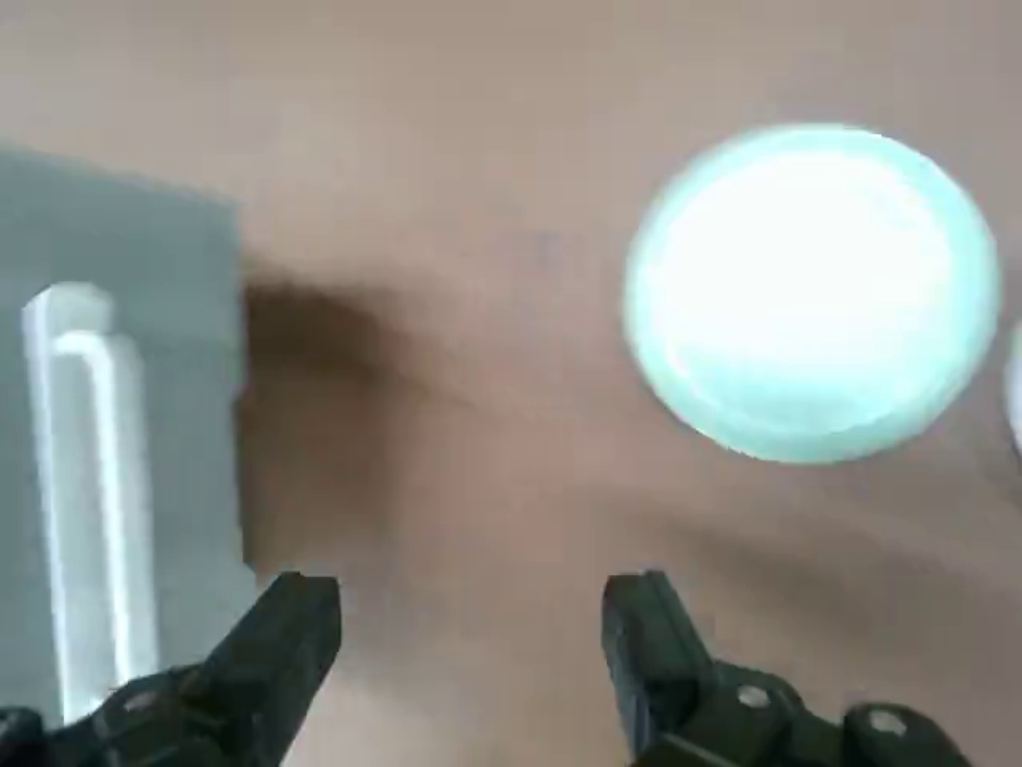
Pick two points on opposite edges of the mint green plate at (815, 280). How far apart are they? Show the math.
True size ≈ 19.1 cm
Edge pixels: (812, 127), (812, 462)
Size in the image = 462 − 127 = 335 px
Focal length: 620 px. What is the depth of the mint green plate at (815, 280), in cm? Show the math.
Depth = focal length × true size ÷ size in the image = 620 × 19.1 ÷ 335 = 35.3 cm
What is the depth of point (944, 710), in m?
0.344
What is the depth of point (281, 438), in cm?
55.6
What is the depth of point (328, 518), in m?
0.540
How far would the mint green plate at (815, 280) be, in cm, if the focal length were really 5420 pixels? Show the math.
Depth = focal length × true size ÷ size in the image = 5420 × 19.1 ÷ 335 = 309.0 cm
